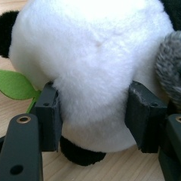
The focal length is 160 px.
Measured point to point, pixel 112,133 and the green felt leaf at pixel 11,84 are 3.2 inches apart.
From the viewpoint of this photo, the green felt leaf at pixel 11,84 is 4.6 inches away.
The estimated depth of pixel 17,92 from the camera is 4.7 inches.
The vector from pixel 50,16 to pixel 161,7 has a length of 2.9 inches.
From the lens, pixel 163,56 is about 3.9 inches away.
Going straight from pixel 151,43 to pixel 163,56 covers 0.4 inches.
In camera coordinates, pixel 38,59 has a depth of 3.7 inches.
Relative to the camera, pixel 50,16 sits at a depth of 4.0 inches.
